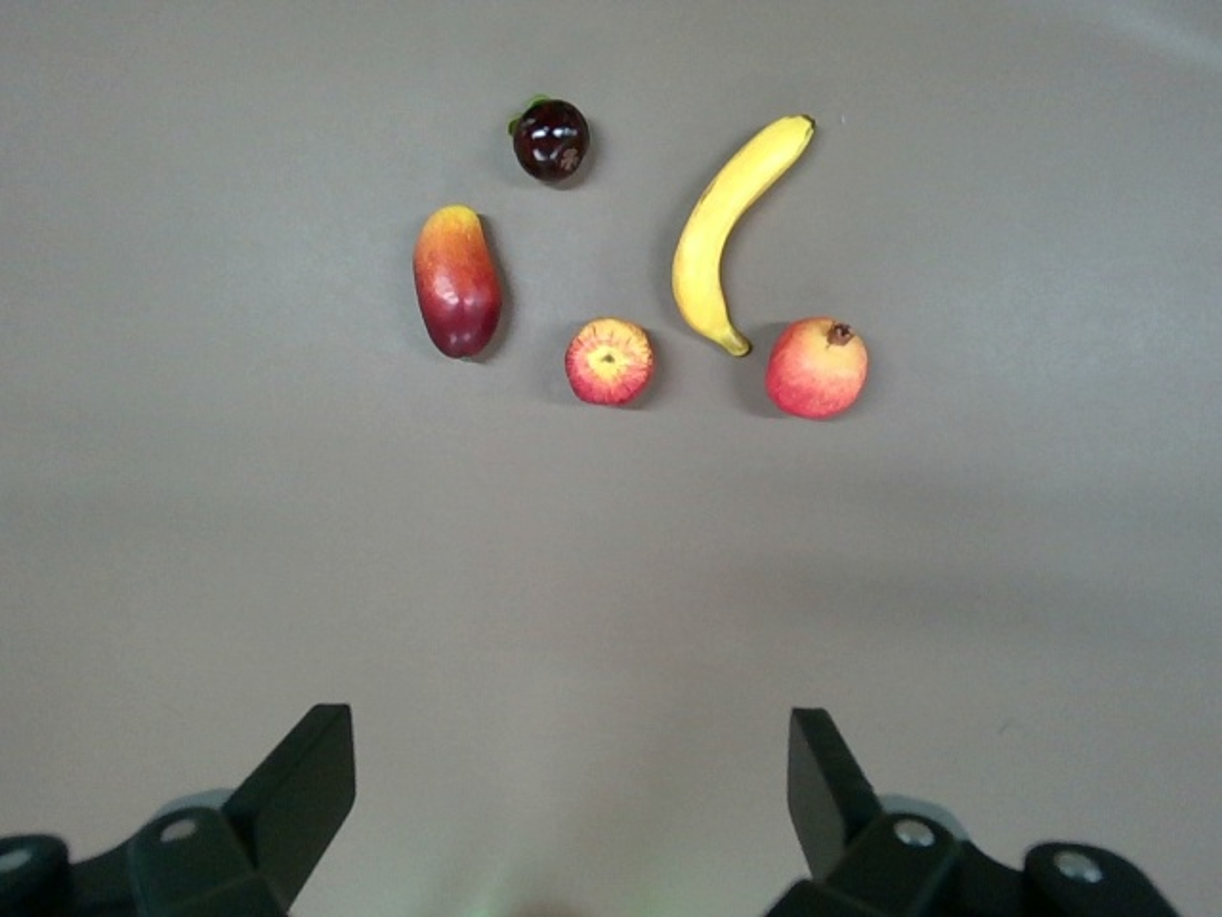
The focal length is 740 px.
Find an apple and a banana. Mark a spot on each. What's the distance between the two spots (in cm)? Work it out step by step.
Apple: at (816, 363), depth ≈ 55.3 cm
Banana: at (778, 144), depth ≈ 56.8 cm
Gap across the image ≈ 17.4 cm
Depth gap = 56.8 − 55.3 = 1.5 cm
Distance = √(gap across the image² + depth gap²) = √(17.4² + 1.5²) = 17.5 cm
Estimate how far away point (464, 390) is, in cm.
65.1
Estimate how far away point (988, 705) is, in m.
0.65
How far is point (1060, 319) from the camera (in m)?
0.60
